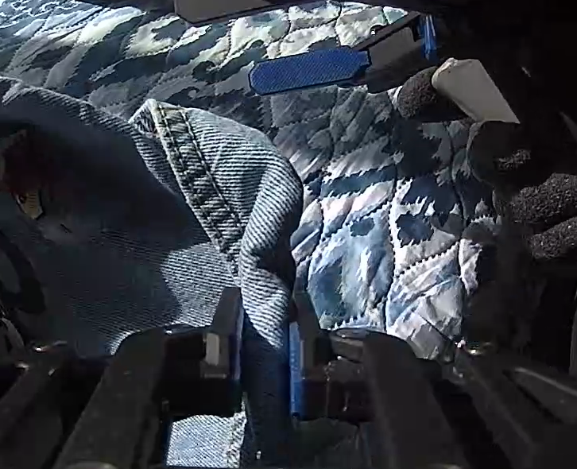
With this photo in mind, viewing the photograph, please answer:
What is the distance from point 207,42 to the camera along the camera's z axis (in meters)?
0.438

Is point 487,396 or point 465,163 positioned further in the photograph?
point 465,163

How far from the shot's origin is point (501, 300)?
0.991 feet

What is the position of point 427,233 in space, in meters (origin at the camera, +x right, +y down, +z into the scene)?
(0.077, 0.000, 0.322)

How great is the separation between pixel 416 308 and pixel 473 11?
0.499ft

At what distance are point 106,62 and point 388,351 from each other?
0.376m

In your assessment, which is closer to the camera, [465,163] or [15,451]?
[15,451]

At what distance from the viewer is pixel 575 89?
19.8 centimetres

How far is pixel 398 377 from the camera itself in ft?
0.288

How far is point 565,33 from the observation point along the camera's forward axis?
192 mm

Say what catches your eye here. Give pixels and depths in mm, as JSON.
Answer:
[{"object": "bed", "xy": [384, 211], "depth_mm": 333}]

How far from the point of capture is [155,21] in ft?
1.511

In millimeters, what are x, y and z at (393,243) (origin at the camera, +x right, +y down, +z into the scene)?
(56, 5, 318)

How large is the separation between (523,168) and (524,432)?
159mm

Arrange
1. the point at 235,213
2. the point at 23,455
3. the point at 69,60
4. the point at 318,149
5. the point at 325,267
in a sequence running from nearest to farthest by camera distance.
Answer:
the point at 23,455 < the point at 235,213 < the point at 325,267 < the point at 318,149 < the point at 69,60

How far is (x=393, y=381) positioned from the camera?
0.285ft

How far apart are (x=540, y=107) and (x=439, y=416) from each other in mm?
166

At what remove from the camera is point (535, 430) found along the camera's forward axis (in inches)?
2.70
